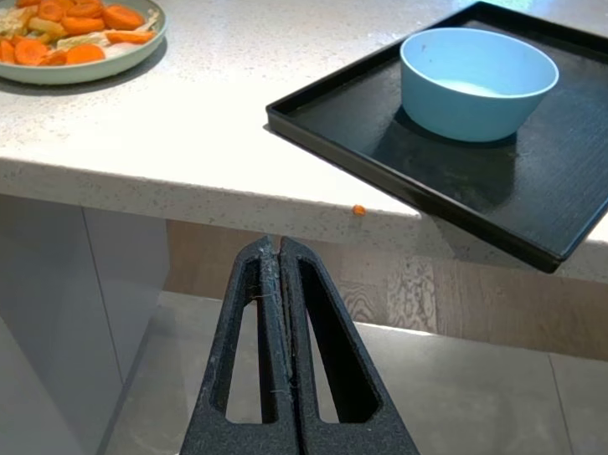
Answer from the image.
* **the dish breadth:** 113 millimeters.
